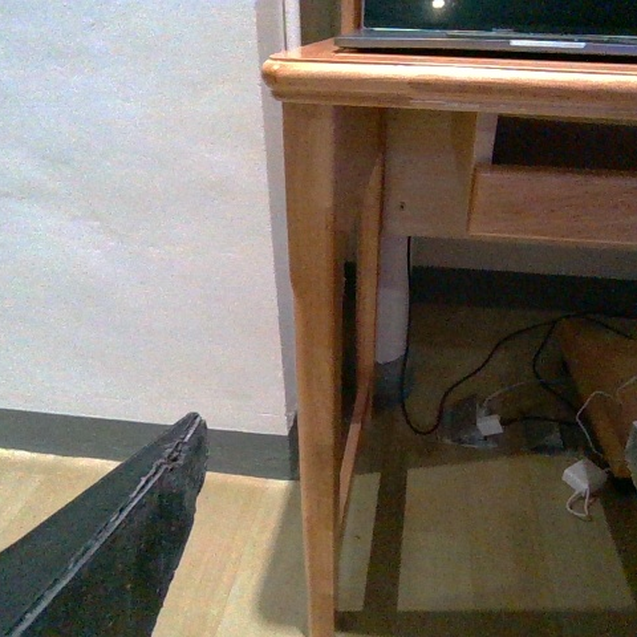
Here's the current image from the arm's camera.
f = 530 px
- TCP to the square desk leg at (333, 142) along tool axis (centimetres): 30
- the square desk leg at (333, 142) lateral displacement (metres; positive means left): 0.03
